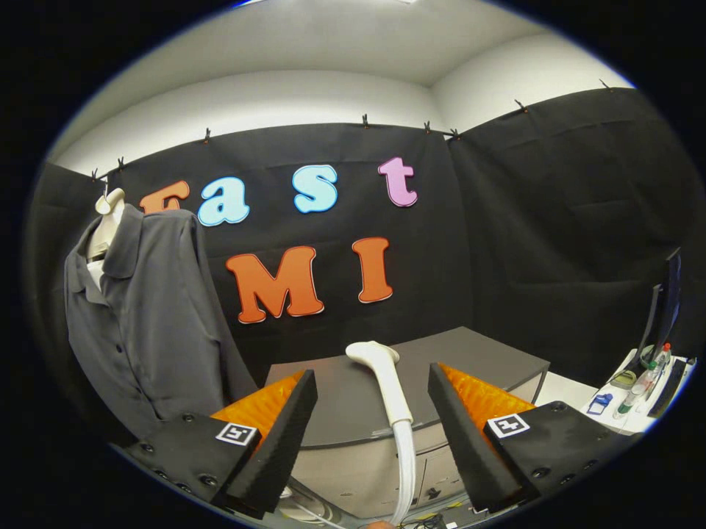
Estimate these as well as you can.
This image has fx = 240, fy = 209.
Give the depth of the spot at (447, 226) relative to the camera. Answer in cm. 125 centimeters
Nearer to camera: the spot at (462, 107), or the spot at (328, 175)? The spot at (328, 175)
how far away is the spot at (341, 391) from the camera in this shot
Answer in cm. 37 centimeters
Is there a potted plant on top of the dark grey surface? No, there is no potted plant on it.
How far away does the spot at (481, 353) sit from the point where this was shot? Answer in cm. 43 centimeters
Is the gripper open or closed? The gripper is open.
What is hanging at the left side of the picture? A dark grey collared shirt
